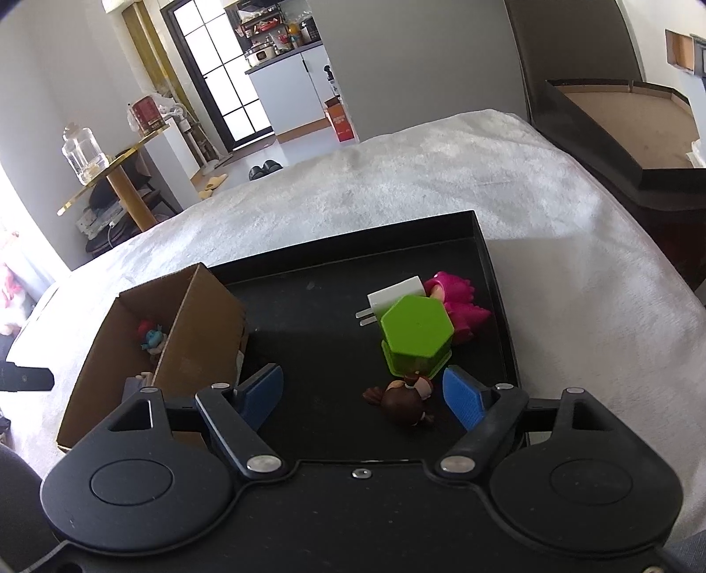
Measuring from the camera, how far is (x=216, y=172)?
2646 mm

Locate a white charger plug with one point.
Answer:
[395,295]

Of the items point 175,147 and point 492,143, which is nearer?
point 492,143

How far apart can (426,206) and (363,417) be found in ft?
0.927

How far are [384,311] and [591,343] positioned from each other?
0.169 m

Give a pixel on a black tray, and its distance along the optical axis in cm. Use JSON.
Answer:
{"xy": [499, 300], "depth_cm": 23.0}

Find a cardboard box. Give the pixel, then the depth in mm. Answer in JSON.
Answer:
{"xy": [203, 326], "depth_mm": 252}

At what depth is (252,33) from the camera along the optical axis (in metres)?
2.093

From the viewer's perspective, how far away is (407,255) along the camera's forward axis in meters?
0.338

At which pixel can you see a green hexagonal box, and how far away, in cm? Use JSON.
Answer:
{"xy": [417, 337], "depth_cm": 21.3}

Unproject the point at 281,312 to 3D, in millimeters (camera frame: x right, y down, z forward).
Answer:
(-85, 23, 339)

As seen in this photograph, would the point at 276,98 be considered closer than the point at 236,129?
Yes

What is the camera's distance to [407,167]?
0.504m

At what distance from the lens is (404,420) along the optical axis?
0.208m

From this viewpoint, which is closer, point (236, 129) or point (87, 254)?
point (87, 254)

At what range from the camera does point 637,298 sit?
0.206 meters

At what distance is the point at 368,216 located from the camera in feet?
1.440

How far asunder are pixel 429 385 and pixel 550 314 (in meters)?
0.117

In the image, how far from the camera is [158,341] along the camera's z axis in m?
0.312

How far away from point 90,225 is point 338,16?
1596 mm

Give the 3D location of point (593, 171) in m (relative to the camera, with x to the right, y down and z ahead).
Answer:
(0.367, -0.189, 0.401)

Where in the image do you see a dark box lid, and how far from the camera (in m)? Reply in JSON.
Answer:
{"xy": [618, 132], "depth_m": 0.372}
